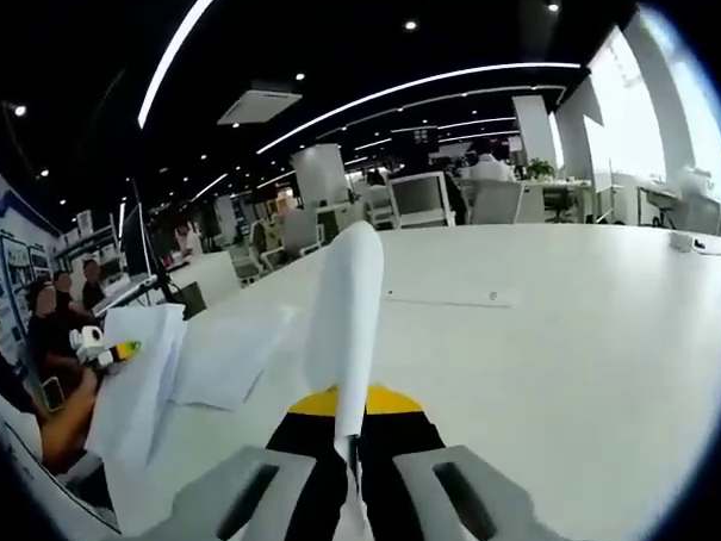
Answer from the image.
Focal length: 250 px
Query: From where the camera sits, does the spot at (x=244, y=280) lie nearer than the spot at (x=459, y=255)? (yes/no)
Result: no
Query: The spot at (x=243, y=278) is how far from the camera?
Result: The depth is 257.4 cm.
Query: The spot at (x=231, y=288) or the spot at (x=534, y=342), which one's closer?
Result: The spot at (x=534, y=342) is closer to the camera.
